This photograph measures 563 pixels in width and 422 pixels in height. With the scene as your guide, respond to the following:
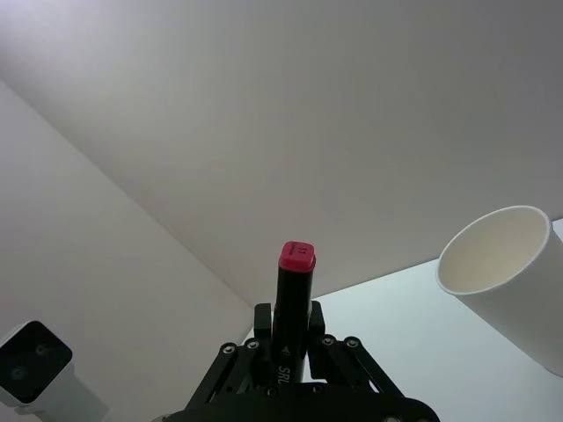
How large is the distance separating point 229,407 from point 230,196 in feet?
1.840

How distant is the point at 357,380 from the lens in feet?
0.406

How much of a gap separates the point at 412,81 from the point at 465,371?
0.986 feet

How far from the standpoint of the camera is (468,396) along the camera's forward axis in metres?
0.317

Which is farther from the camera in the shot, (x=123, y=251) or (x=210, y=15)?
(x=123, y=251)

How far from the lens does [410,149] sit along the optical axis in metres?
0.418

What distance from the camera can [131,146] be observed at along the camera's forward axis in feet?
2.296

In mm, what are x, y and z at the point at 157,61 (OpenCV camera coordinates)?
(-188, -228, 524)

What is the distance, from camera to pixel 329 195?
0.530 meters

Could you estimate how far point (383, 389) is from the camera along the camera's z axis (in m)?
0.119

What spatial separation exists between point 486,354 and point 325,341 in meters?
0.270

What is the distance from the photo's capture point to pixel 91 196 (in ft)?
2.548

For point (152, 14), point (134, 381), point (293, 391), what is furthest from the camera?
point (134, 381)

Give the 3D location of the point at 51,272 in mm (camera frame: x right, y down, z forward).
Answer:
(-452, 122, 678)

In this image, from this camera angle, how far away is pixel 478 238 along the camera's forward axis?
29.5cm

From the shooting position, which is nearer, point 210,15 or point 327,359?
point 327,359

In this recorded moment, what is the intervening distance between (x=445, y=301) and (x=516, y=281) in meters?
0.219
